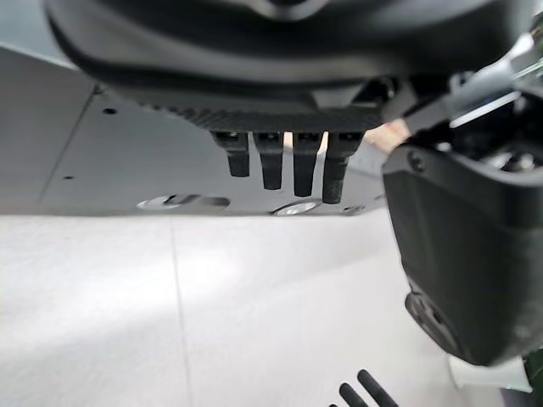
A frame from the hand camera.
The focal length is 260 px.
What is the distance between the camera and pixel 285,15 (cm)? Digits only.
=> 4.7
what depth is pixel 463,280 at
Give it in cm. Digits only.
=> 7.2
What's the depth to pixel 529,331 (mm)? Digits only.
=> 70
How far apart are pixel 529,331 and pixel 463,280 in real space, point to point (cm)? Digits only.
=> 2.3
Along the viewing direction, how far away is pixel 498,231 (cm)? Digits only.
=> 6.2
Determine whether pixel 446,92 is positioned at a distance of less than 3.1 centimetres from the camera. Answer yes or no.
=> No.
